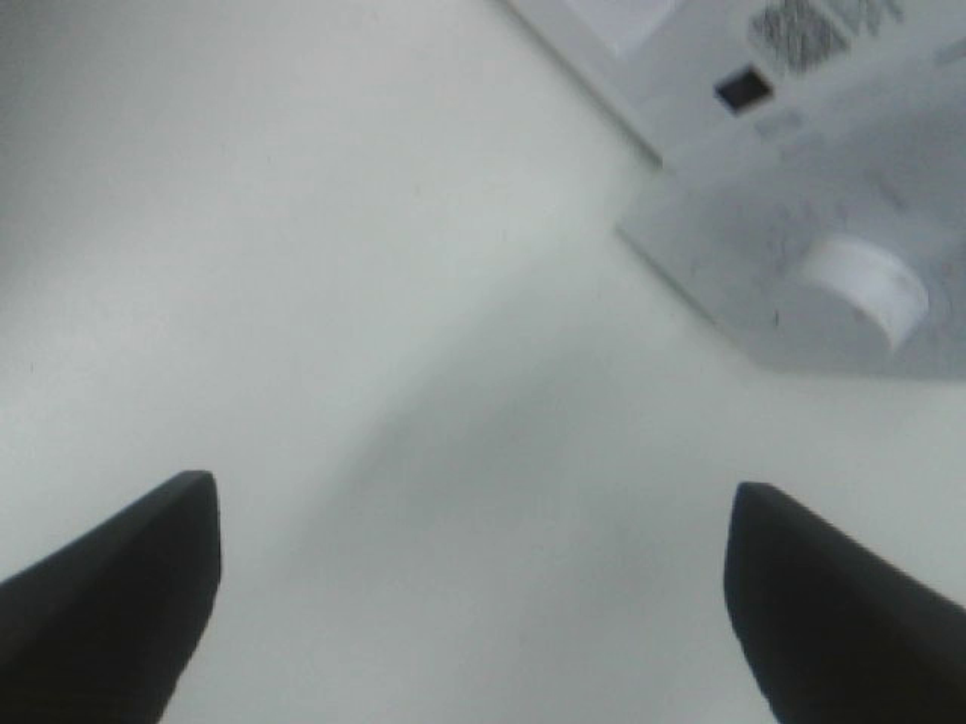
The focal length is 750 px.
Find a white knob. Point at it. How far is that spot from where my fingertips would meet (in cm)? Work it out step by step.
Where the fingertips would meet: at (484, 531), depth ≈ 12.0 cm
White knob: at (861, 294), depth ≈ 19.8 cm
Ahead = object depth - fingertip depth = 19.8 - 12.0 = 7.8 cm
Right of the fingertips ≈ 9.8 cm
Down from the fingertips ≈ -4.2 cm
Total distance = √(ahead² + right² + down²) = √(7.8² + 9.8² + (-4.2)²) = 13.2 cm
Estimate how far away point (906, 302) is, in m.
0.195
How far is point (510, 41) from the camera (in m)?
0.299
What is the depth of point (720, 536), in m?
0.314
